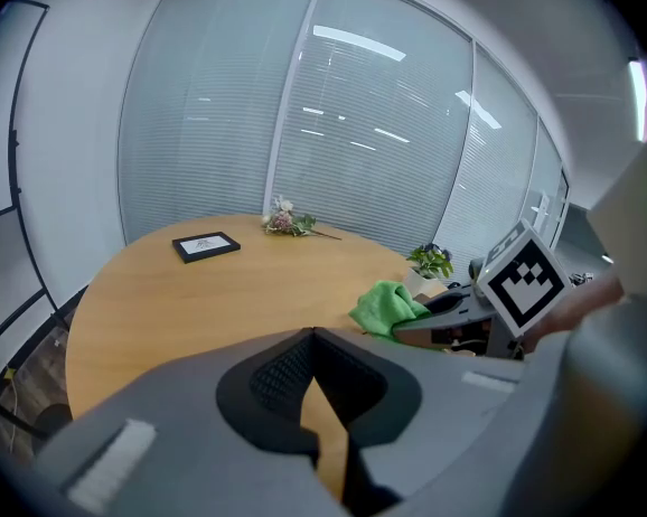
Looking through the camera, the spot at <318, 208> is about 870 mm away.
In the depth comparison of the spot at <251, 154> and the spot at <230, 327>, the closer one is the spot at <230, 327>.
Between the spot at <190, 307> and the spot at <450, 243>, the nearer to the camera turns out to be the spot at <190, 307>.
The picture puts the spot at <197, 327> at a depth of 201 mm.
